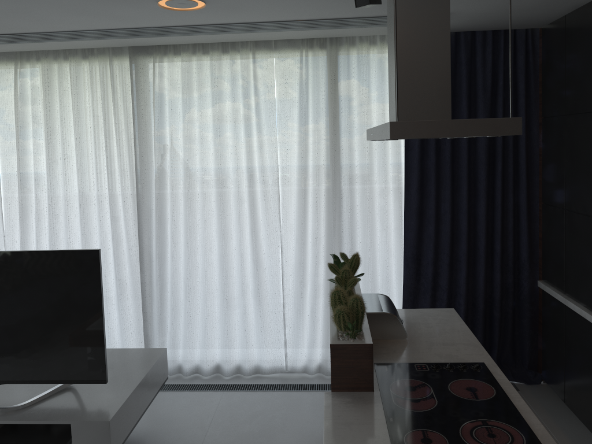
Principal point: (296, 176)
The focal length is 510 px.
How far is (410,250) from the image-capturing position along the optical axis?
376 centimetres

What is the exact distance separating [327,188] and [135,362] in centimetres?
177

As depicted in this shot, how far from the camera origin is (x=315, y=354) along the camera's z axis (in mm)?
3918

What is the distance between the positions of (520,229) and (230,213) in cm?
215

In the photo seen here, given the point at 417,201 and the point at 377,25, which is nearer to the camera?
the point at 377,25

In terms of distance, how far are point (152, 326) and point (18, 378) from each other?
54.3 inches

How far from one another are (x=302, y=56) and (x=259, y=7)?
96 cm

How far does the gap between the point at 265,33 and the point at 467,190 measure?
181 cm

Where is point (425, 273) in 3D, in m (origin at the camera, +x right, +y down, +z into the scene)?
(0.96, 0.72, 3.79)

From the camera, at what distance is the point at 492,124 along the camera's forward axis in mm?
1734

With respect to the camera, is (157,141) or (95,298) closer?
(95,298)

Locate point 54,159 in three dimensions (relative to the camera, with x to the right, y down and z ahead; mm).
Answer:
(-1881, -133, 3970)

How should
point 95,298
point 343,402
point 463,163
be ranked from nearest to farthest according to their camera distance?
point 343,402 < point 95,298 < point 463,163

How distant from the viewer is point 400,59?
230 centimetres

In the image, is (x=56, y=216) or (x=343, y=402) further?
(x=56, y=216)

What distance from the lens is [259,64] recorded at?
3.82 meters

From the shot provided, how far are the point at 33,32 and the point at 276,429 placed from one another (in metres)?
2.95

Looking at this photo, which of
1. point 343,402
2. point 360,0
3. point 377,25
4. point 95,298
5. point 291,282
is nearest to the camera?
point 343,402

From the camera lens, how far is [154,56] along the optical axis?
3.82m

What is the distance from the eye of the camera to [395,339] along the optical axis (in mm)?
2663

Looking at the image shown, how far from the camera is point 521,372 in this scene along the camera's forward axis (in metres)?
3.80

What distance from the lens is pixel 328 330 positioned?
3.89 m

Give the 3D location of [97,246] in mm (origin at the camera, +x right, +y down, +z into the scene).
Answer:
(-1571, 555, 4041)
